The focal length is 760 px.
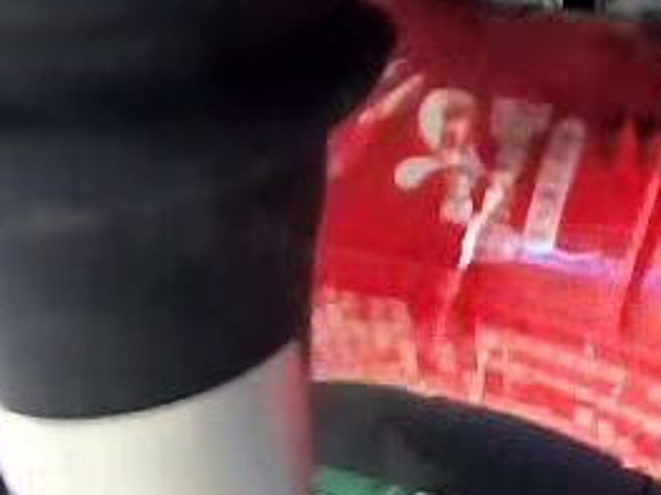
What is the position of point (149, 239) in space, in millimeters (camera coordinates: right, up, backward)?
(-13, 1, -59)

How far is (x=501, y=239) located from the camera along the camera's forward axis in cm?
8.5

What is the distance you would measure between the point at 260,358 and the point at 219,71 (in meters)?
0.027

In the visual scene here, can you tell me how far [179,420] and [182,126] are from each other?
0.029 metres

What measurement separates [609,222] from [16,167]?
56mm

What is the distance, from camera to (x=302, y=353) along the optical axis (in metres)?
0.075

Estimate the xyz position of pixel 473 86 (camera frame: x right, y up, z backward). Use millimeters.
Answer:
(17, 19, -88)

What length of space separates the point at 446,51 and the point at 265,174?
41 millimetres

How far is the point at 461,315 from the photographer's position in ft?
0.289

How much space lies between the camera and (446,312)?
8.9 cm

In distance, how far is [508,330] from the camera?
0.086 metres

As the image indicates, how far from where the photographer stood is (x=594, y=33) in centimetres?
8.7

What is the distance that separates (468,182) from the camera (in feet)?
0.283

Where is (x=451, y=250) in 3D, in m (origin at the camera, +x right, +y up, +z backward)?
(0.014, 0.000, -0.087)

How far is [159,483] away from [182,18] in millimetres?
43

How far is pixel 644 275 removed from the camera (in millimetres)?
78

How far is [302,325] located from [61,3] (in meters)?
0.036

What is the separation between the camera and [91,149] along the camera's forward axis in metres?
0.053
